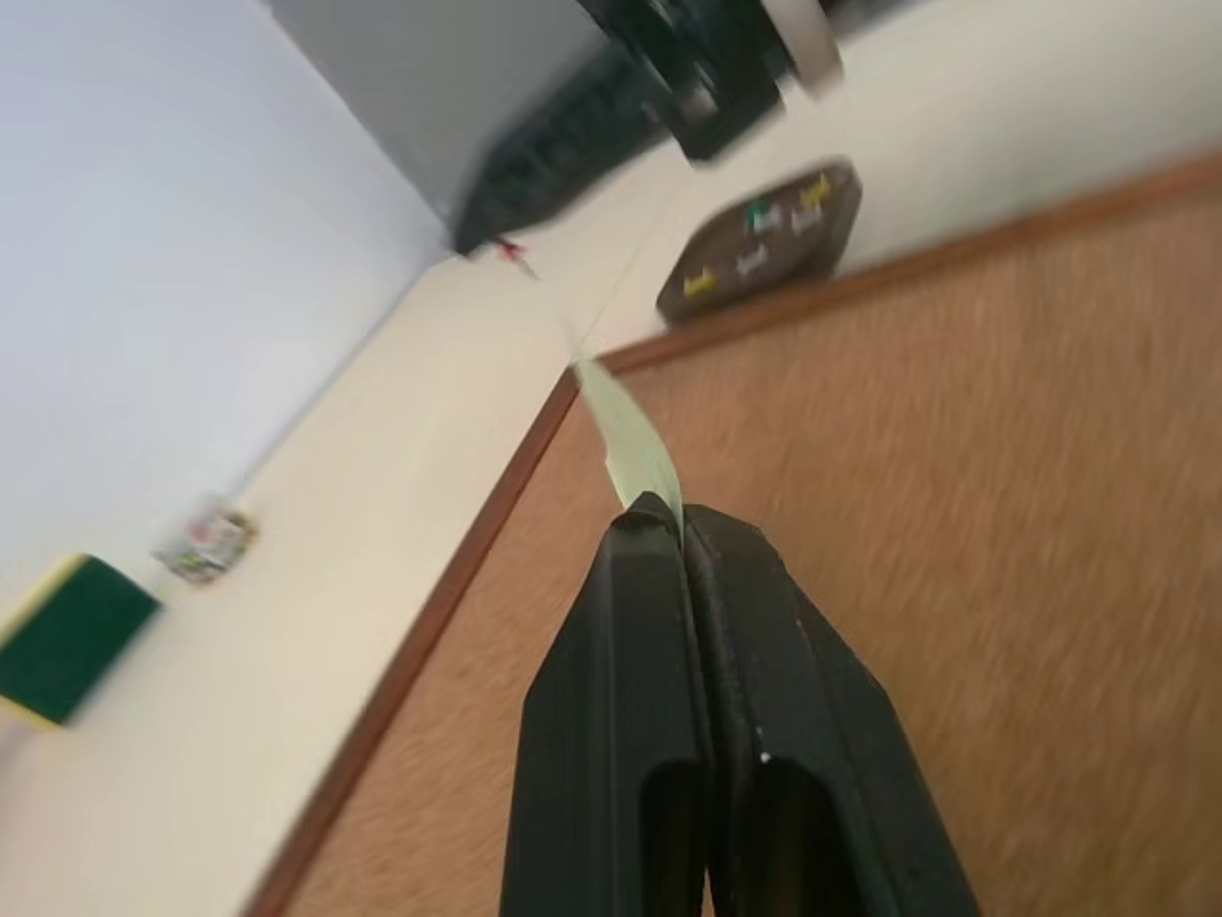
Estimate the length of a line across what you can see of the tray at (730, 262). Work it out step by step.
Physical size ≈ 9.5 cm
Edge pixels: (658, 297), (859, 201)
Size in pixels = sqrt((859 - 658)^2 + (297 - 201)^2) = 223 px
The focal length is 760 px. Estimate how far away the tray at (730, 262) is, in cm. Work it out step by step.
Depth = focal length * physical size / size in pixels = 760 * 9.5 / 223 = 32.4 cm
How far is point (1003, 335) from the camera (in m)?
0.19
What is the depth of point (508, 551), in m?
0.27
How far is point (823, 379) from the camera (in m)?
0.23
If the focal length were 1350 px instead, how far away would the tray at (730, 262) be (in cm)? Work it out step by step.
Depth = focal length * physical size / size in pixels = 1350 * 9.5 / 223 = 57.5 cm
